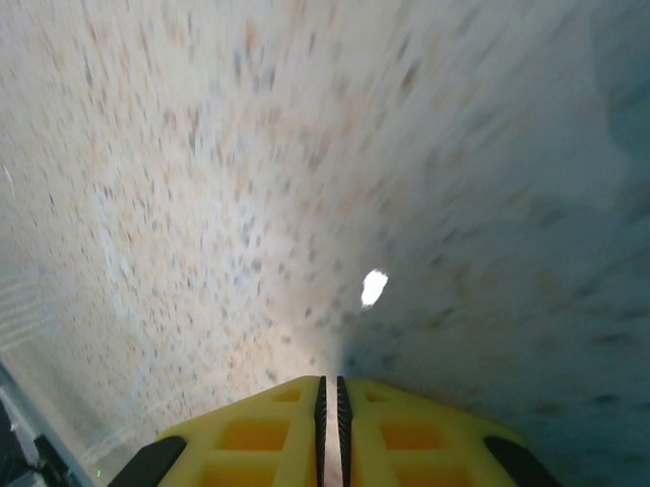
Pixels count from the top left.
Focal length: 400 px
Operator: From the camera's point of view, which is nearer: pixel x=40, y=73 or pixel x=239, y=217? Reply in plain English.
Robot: Pixel x=239, y=217 is nearer.
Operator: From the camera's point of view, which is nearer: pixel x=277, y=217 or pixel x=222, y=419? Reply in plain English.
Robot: Pixel x=222, y=419 is nearer.
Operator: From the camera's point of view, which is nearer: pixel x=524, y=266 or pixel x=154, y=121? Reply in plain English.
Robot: Pixel x=524, y=266 is nearer.
